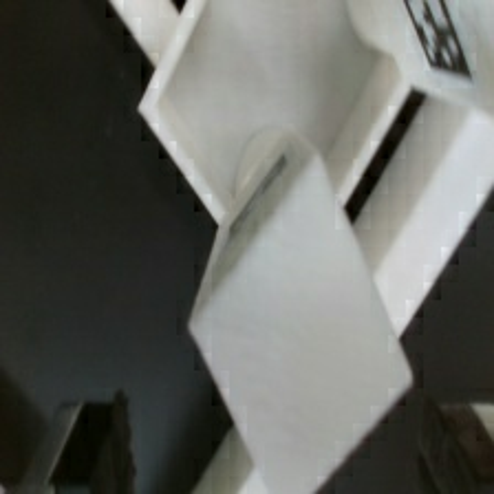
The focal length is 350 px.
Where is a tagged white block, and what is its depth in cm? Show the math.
Location: (290, 323)
Edges: (203, 354), (372, 284)
Apparent size = sqrt((372 - 203)^2 + (354 - 284)^2) = 183 px
Real size: about 3.3 cm
Depth = focal length * real size / apparent size = 350 * 3.3 / 183 = 6.3 cm
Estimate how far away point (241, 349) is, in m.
0.07
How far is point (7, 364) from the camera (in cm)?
16.7
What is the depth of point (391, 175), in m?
0.16
